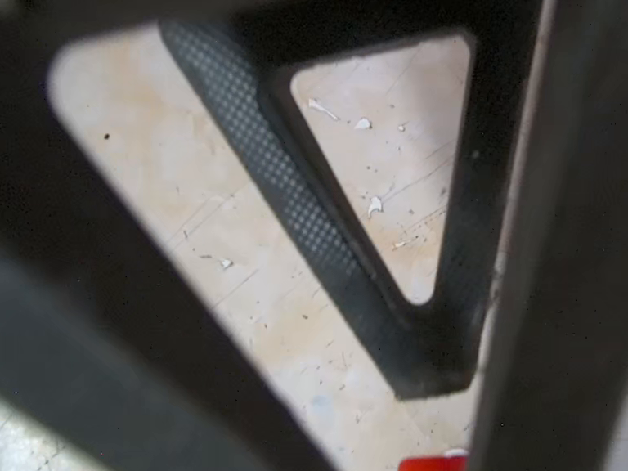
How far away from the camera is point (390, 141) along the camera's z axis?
23.9 cm

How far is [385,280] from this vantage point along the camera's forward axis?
105 mm

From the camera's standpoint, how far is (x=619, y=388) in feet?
0.118

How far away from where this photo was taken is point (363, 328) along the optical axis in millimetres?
106

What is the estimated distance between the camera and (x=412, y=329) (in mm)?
104

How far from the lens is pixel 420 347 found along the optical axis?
10.5cm

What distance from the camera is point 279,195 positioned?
10.3 centimetres
